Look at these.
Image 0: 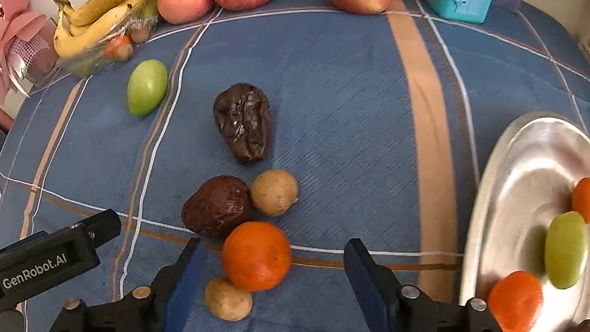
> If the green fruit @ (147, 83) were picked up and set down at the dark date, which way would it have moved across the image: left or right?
right
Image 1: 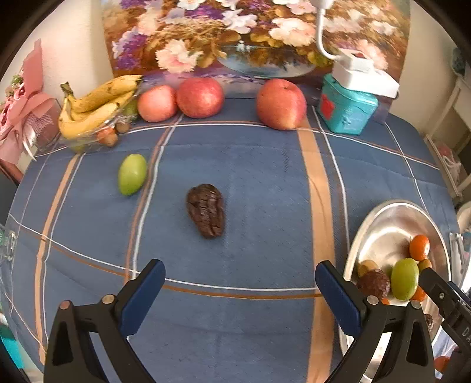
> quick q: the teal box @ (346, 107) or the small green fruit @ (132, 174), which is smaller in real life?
small green fruit
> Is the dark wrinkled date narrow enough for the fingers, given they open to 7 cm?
yes
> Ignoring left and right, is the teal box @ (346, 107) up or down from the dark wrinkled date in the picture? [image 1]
up
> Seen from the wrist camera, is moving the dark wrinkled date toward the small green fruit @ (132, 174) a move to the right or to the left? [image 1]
left
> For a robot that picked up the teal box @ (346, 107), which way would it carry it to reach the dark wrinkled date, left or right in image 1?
left
